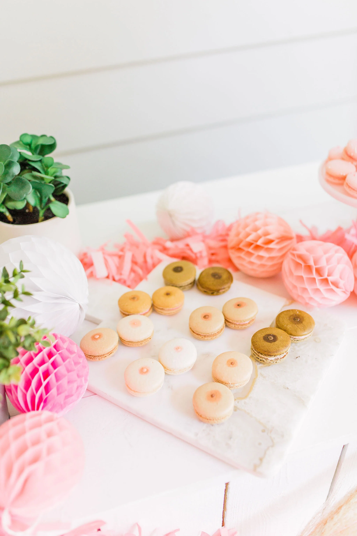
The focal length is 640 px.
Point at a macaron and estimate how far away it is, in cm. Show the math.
Location: (232, 369)
Endpoints: (212, 368), (252, 370)
Apparent size = √((252 - 212)² + (370 - 368)²) = 40 px
True size ≈ 4.3 cm
Depth = focal length · true size / apparent size = 640 · 4.3 / 40 = 68.8 cm
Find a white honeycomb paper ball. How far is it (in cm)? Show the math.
Location: (184, 209)
Endpoints: (159, 223), (210, 196)
Apparent size = √((210 - 159)² + (223 - 196)²) = 58 px
True size ≈ 8.1 cm
Depth = focal length · true size / apparent size = 640 · 8.1 / 58 = 89.4 cm
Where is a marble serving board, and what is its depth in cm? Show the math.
Location: (254, 400)
Endpoints: (74, 334), (310, 402)
Apparent size = √((310 - 74)² + (402 - 334)²) = 246 px
True size ≈ 26.6 cm
Depth = focal length · true size / apparent size = 640 · 26.6 / 246 = 69.2 cm
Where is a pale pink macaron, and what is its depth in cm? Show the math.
Location: (144, 377)
Endpoints: (126, 388), (161, 365)
Apparent size = √((161 - 126)² + (388 - 365)²) = 42 px
True size ≈ 4.5 cm
Depth = focal length · true size / apparent size = 640 · 4.5 / 42 = 68.6 cm
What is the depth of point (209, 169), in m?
1.214
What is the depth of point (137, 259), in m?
0.895
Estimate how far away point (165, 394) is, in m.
0.690
